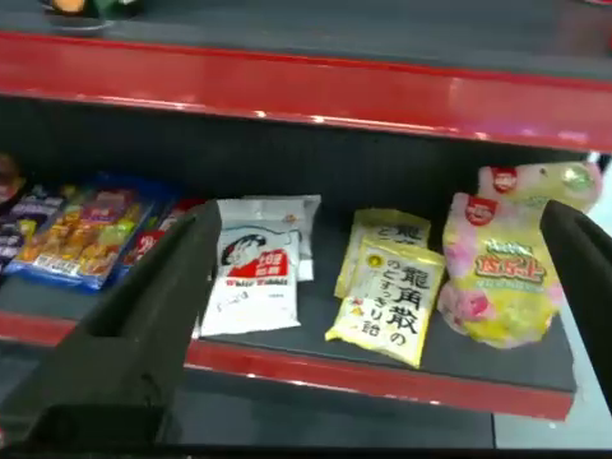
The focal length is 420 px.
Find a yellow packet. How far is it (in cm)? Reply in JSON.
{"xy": [386, 307], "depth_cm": 59.4}
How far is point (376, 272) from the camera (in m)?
0.634
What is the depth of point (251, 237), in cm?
64.8
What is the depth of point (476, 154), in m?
0.647
